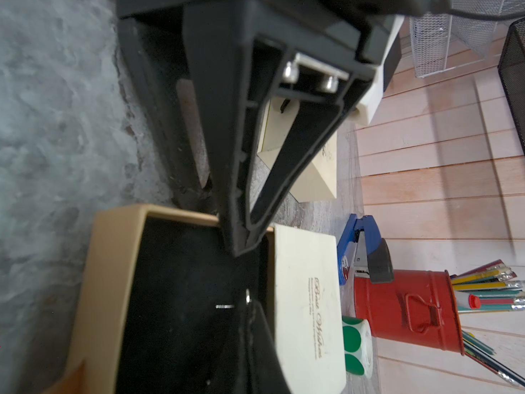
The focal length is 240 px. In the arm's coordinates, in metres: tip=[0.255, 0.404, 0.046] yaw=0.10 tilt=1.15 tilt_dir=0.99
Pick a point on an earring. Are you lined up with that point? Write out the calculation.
Earring: at (246, 295)
Where the gripper would land, going straight down: (192, 309)
Offset right in the image ~ 0.003 m
Offset up in the image ~ 0.007 m
Image right, in the arm's axes = (cos(yaw), sin(yaw)) = (cos(0.10), sin(0.10)) = (0.995, 0.100)
Image up, in the arm's axes = (-sin(yaw), cos(yaw)) = (-0.100, 0.995)
Move = offset right * image right + offset up * image up = 0.003 * (0.995, 0.100) + 0.007 * (-0.100, 0.995) = (0.002, 0.007) m
Goal = tip + move = (0.255, 0.404) + (0.002, 0.007) = (0.257, 0.411) m
Length of the move = sqrt(0.002**2 + 0.007**2) = 0.007 m
Lined up (within 0.02 m)? 0.007 < 0.02, so yes
